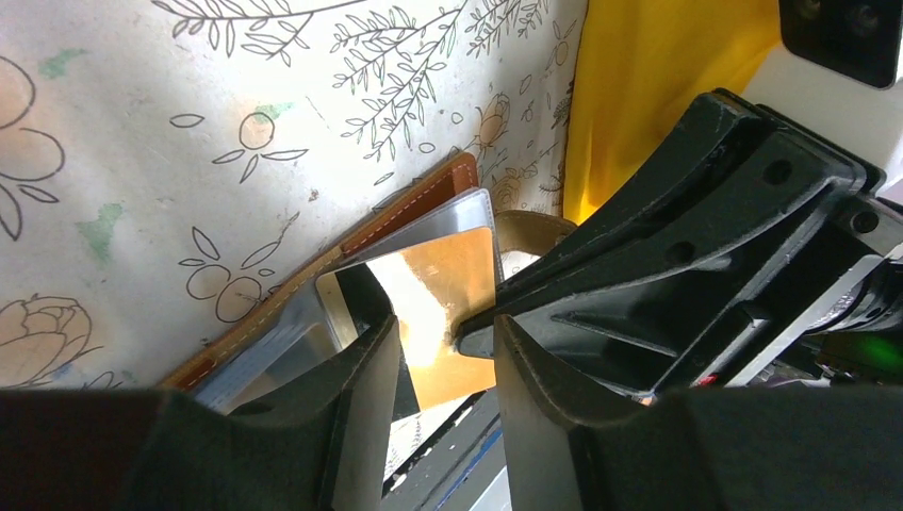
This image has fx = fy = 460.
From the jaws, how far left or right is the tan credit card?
0.004 m to the left
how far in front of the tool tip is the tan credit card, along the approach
0.008 m
